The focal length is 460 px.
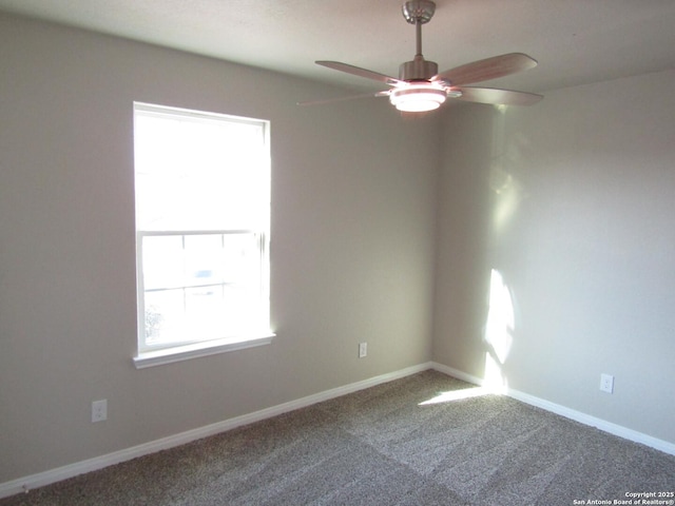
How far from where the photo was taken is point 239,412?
307cm

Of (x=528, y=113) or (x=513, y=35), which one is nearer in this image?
(x=513, y=35)

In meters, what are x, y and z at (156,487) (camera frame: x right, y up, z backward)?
(-0.94, -1.22, -2.39)

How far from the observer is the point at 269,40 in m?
2.41

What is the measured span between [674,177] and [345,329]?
2387 millimetres

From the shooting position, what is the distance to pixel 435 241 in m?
4.18

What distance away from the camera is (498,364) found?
377 cm

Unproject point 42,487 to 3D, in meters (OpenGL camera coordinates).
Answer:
(-1.51, -1.20, -2.36)

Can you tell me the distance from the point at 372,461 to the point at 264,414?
2.84ft

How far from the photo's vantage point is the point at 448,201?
13.3 ft

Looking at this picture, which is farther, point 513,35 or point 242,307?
point 242,307

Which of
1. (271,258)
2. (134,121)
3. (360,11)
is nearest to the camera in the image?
(360,11)

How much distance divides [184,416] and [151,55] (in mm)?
2127

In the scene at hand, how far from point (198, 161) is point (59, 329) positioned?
123cm

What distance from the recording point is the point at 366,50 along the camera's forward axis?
2.50 m

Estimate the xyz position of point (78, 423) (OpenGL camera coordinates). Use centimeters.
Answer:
(-139, -92, -248)

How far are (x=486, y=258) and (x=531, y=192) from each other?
638 millimetres

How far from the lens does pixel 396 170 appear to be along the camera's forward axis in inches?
149

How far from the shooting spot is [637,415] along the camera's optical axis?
9.83 ft

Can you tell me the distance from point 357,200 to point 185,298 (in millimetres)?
1465

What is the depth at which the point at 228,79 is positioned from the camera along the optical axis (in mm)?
2836

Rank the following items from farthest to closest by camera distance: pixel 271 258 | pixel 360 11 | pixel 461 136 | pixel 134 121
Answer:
pixel 461 136 → pixel 271 258 → pixel 134 121 → pixel 360 11
